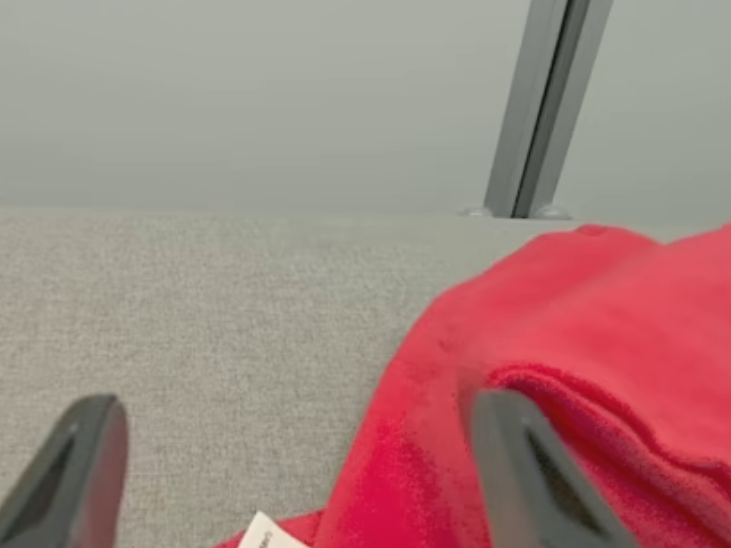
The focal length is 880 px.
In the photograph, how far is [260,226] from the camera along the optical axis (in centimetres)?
42.1

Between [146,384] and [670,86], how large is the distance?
598 millimetres

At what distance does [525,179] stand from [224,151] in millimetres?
265

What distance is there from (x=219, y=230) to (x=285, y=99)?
29.6cm

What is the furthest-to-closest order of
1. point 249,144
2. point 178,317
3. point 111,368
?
point 249,144 > point 178,317 > point 111,368

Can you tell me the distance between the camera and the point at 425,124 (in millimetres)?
719

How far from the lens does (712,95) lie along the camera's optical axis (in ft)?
2.493

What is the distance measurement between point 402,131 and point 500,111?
8.1 cm

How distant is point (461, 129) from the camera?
727 mm

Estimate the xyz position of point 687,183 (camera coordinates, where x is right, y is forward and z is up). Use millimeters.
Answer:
(283, 802, 79)

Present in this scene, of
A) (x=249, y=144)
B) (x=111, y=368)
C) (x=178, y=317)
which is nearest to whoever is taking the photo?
(x=111, y=368)

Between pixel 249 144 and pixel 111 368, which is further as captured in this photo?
pixel 249 144

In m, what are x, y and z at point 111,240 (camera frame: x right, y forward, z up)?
(-0.112, 0.384, 0.014)

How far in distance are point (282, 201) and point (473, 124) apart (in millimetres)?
167

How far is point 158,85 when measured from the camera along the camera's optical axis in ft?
2.161

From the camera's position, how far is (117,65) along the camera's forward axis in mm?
646

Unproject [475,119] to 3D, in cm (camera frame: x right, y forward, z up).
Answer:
(8.7, 72.5, 12.3)

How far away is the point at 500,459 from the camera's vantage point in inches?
3.70

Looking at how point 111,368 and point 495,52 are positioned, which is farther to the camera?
point 495,52

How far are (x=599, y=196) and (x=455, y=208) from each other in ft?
0.436

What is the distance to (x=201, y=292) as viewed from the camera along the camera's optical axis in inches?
13.49

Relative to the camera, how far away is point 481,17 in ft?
2.246

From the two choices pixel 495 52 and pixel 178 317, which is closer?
pixel 178 317
